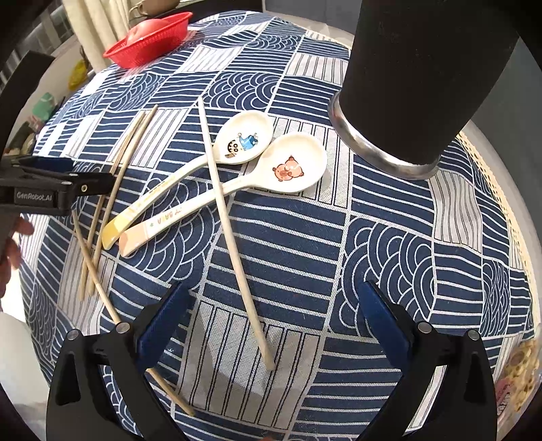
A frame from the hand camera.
Between the surface at (165, 90) and the surface at (222, 167), the one closer to the camera is the surface at (222, 167).
The camera sees the surface at (317, 303) at a depth of 109 millimetres.
Measured in 3D, the distance from the surface at (256, 60) to the surface at (207, 388) is 315 millimetres.
The nearer to the camera, of the surface at (201, 367) and the surface at (256, 60), is the surface at (201, 367).
Between the surface at (163, 149) and the surface at (207, 388), the object deeper in the scene is the surface at (163, 149).
The segment joining the surface at (222, 167) and the surface at (165, 90) has a length of 153 millimetres.
In the real scene, the surface at (163, 149) and the surface at (201, 367) are separated by 162 millimetres, point to point.
